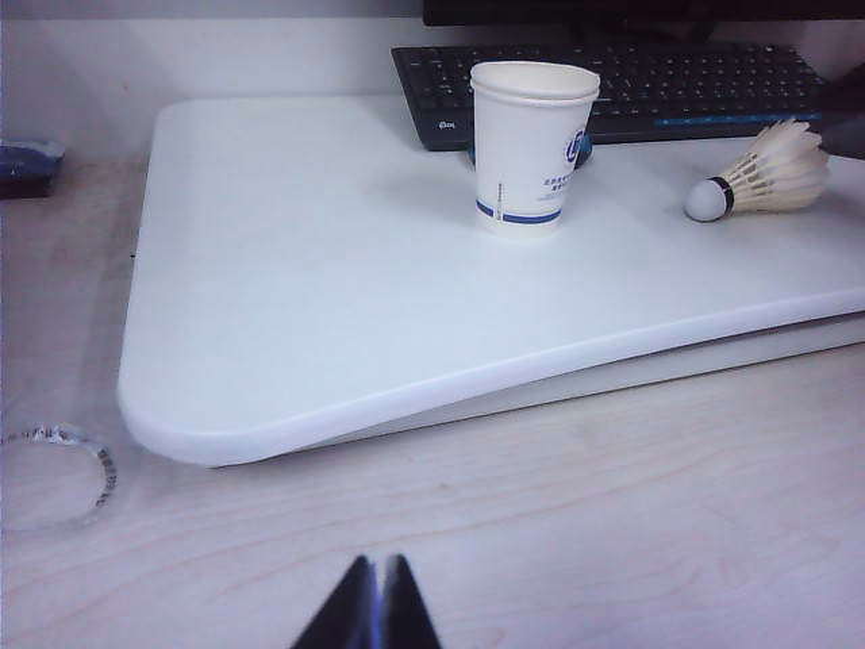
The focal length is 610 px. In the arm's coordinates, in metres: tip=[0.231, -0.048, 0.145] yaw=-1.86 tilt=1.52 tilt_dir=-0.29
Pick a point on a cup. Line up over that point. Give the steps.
Cup: pixel (533, 104)
Spot straight below the gripper: below the image
Gap right in the image ≈ 0.054 m
Gap up in the image ≈ 0.285 m
Image right, in the arm's axes = (cos(yaw), sin(yaw)) = (cos(-1.86), sin(-1.86)) = (-0.285, -0.958)
Image up, in the arm's axes = (-sin(yaw), cos(yaw)) = (0.958, -0.285)
Move = gap right × image right + gap up × image up = 0.054 × (-0.285, -0.958) + 0.285 × (0.958, -0.285) = (0.258, -0.133) m
Goal = tip + move = (0.231, -0.048) + (0.258, -0.133) = (0.489, -0.181) m
Length of the move = √(0.258² + (-0.133)²) = 0.290 m
Lined up before the move (within 0.02 m)? 0.290 ≥ 0.02, so no
